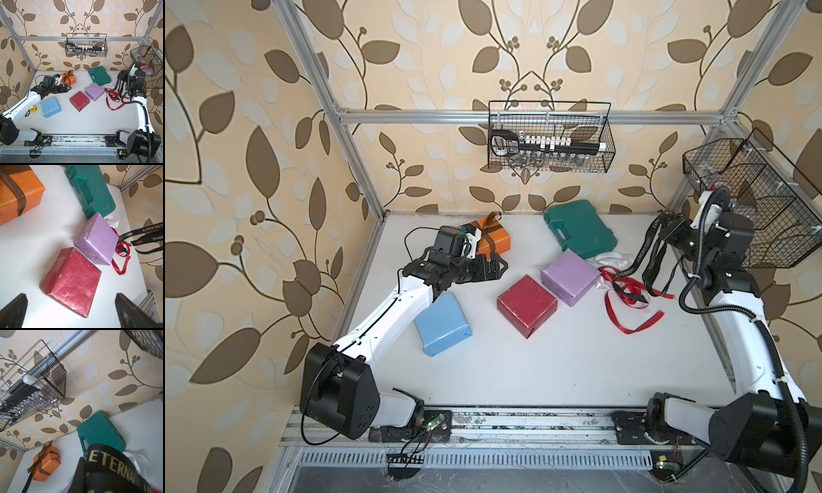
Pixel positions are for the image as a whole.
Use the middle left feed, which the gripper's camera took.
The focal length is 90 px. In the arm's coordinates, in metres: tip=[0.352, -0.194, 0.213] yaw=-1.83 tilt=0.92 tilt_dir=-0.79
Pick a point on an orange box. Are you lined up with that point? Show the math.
Orange box: pixel (4, 193)
Going straight down, the gripper lands at: (32, 284)
Gap right in the picture: about -0.089 m
Gap up in the picture: about 0.171 m
Picture right, in the arm's axes = (cos(yaw), sin(yaw)) = (cos(-1.83), sin(-1.83)) = (-0.256, -0.967)
Picture up, in the arm's axes = (-sin(yaw), cos(yaw)) = (0.967, -0.256)
Move = gap right * picture right + gap up * picture up = -0.089 * (-0.256, -0.967) + 0.171 * (0.967, -0.256) = (0.188, 0.042) m
Target = tip + move = (0.352, -0.194) + (0.188, 0.042) = (0.540, -0.152) m
Length of the move = sqrt(0.188^2 + 0.042^2) = 0.193 m
Lined up (within 0.02 m)? 0.193 >= 0.02, so no
